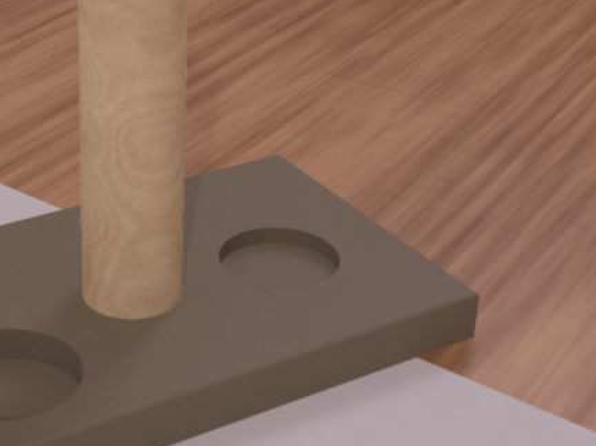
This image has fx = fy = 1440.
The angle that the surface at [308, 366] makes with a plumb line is 0 deg.
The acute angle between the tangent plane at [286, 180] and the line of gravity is 90 deg.
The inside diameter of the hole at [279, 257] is 1.0 inches.
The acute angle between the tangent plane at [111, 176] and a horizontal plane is 90 deg.
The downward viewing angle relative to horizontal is 29 deg.
